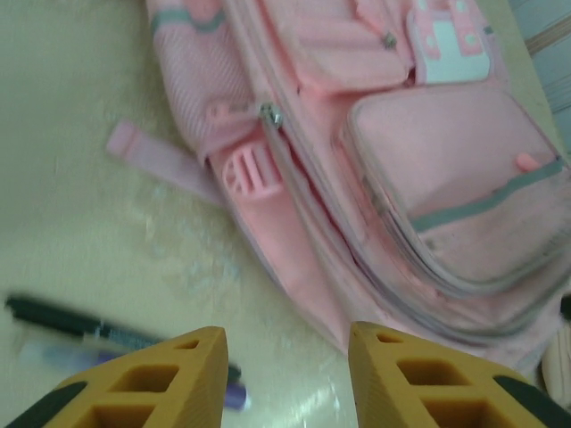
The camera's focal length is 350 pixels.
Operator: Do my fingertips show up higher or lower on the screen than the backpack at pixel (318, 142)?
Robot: lower
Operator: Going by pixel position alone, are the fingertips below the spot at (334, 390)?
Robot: no
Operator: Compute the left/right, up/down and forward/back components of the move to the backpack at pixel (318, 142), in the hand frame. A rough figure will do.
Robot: right: 0.02 m, up: 0.02 m, forward: 0.15 m
